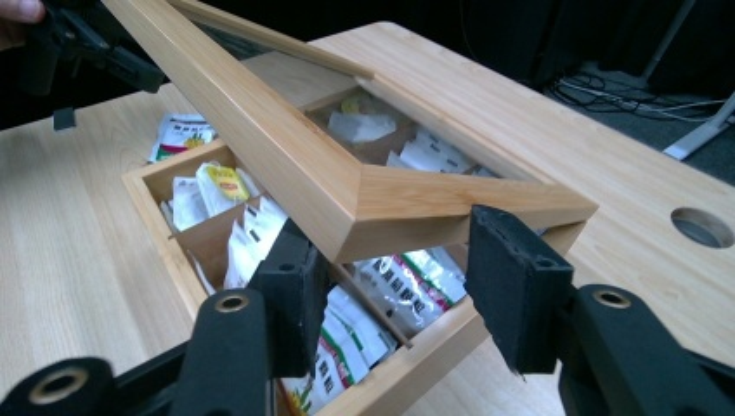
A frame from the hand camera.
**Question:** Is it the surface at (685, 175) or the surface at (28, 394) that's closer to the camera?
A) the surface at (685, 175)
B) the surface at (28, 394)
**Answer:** B

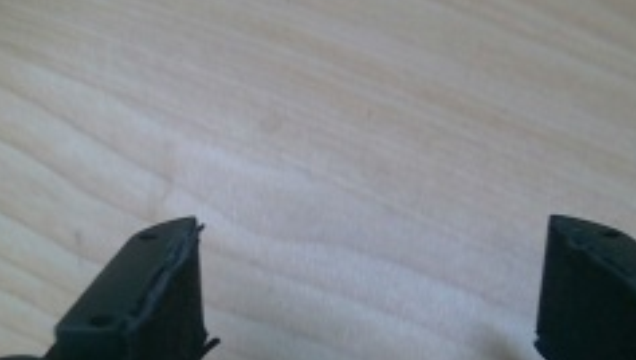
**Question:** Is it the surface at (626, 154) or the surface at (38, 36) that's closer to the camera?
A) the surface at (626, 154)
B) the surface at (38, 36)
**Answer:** A

